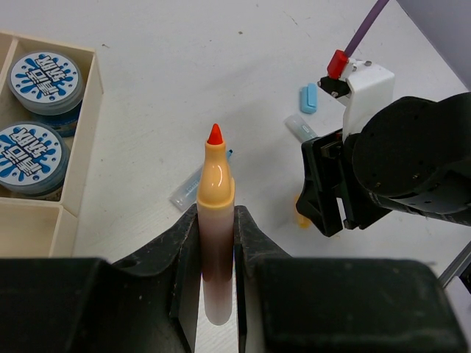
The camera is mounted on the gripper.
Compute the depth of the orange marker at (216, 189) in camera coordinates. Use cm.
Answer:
10.2 centimetres.
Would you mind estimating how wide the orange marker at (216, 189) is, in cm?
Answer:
1.3 centimetres.
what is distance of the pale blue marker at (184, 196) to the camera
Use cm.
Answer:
34.9 centimetres.
